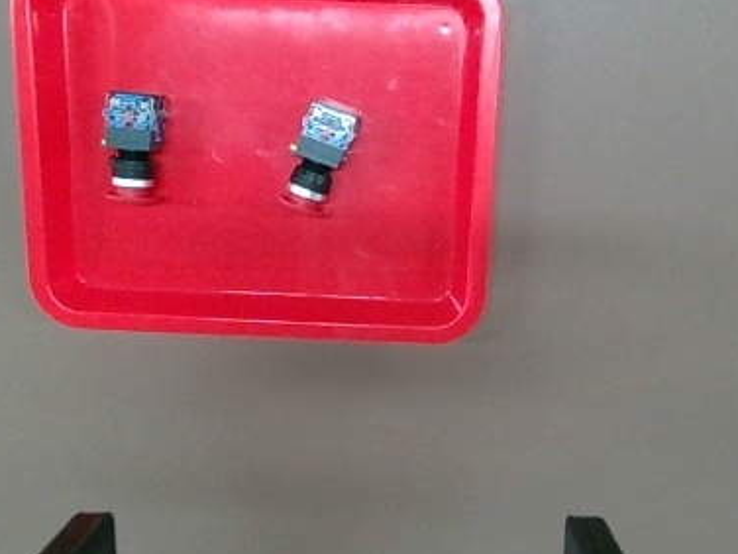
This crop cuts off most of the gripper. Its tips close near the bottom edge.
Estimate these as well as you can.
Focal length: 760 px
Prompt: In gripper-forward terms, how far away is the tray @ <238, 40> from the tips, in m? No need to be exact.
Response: 0.39 meters.

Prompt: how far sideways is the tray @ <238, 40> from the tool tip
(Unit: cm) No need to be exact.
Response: Left by 10 centimeters.

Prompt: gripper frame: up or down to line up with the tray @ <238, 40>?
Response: Up.

